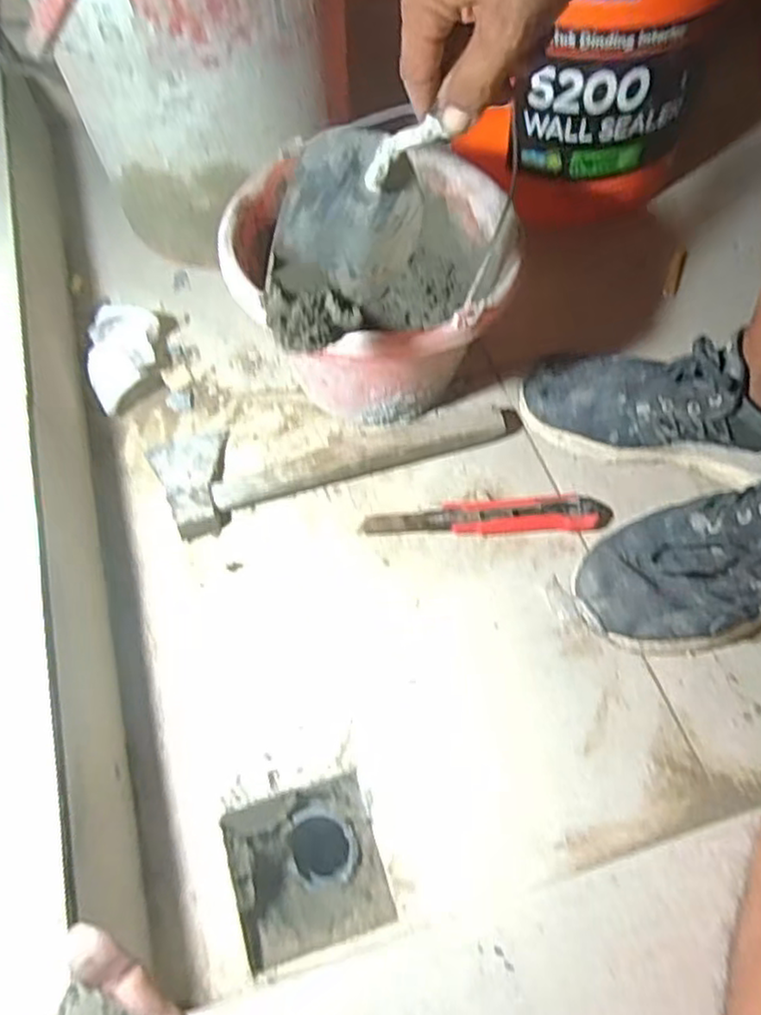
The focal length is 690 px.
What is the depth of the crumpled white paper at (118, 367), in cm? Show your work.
Edges: (120, 304), (112, 416)
Actual span across the view ≈ 10.9 cm
Apparent span = √((120 - 112)² + (416 - 304)²) = 112 px
Distance = focal length × actual span / apparent span = 690 × 10.9 / 112 = 67.2 cm
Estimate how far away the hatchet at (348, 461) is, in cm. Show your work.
Edges: (173, 518), (509, 408)
Actual span across the view ≈ 32.8 cm
Apparent span = √((509 - 173)² + (518 - 408)²) = 354 px
Distance = focal length × actual span / apparent span = 690 × 32.8 / 354 = 63.9 cm
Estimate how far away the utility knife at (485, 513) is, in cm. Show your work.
Edges: (364, 521), (613, 513)
Actual span across the view ≈ 21.9 cm
Apparent span = √((613 - 364)² + (521 - 513)²) = 249 px
Distance = focal length × actual span / apparent span = 690 × 21.9 / 249 = 60.7 cm
